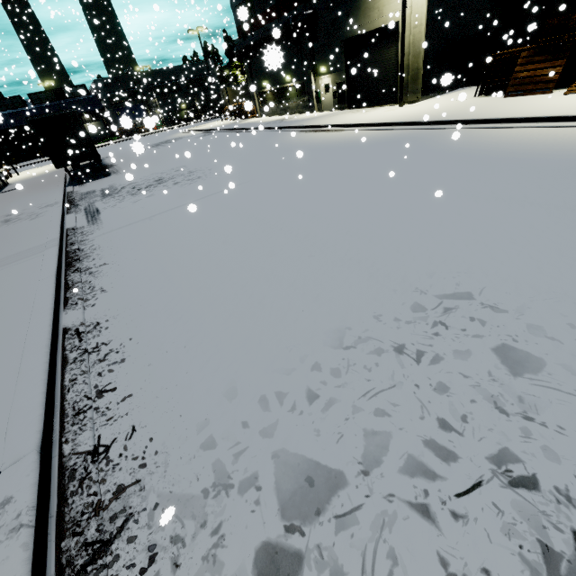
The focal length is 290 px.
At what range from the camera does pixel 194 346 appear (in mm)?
4160

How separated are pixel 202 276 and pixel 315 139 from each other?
44.6 feet

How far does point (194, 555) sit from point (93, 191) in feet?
61.8

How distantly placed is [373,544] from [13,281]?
8766 millimetres

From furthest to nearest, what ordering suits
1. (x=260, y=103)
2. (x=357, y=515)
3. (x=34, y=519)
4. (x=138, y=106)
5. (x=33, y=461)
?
(x=138, y=106) > (x=260, y=103) > (x=33, y=461) > (x=34, y=519) > (x=357, y=515)

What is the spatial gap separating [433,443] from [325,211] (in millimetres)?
5907

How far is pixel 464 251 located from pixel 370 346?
267 cm

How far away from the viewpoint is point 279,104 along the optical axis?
31.4 metres

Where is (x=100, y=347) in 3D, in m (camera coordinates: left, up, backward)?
(2.96, -0.94, -4.54)

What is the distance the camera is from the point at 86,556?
228 centimetres

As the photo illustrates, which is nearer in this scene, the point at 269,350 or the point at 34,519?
the point at 34,519

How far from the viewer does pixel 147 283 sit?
6027mm

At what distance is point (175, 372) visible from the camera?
3826mm

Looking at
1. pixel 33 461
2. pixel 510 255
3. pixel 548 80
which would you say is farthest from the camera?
pixel 548 80

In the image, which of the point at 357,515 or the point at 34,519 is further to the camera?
the point at 34,519

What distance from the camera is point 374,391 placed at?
3059mm

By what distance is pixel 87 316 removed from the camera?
538 centimetres

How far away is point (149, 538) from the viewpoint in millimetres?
2375

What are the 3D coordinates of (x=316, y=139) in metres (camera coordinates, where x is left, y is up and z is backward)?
(-1.59, 8.31, -16.17)

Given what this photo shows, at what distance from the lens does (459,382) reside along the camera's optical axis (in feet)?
9.74

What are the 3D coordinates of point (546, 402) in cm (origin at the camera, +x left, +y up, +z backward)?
(-238, -106, -265)

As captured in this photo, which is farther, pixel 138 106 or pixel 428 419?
pixel 138 106

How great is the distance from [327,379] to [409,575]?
1658 mm
